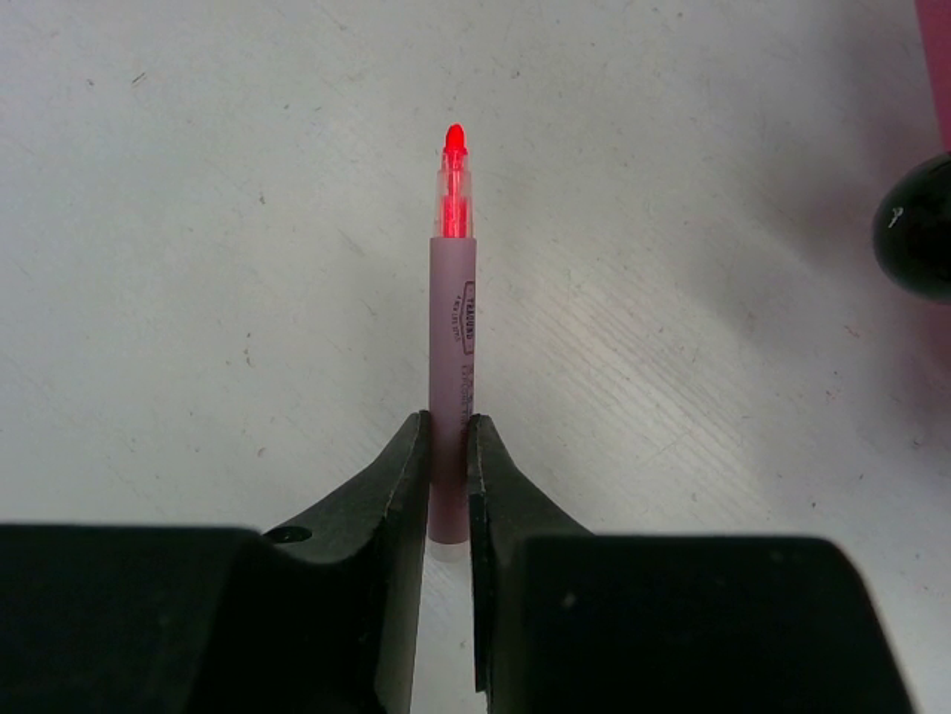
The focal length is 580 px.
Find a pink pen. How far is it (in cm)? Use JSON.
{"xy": [453, 244], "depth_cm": 13.1}
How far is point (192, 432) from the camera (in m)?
0.206
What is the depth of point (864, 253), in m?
0.188
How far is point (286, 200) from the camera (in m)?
0.206
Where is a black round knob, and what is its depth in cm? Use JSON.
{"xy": [913, 219], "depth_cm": 10.8}
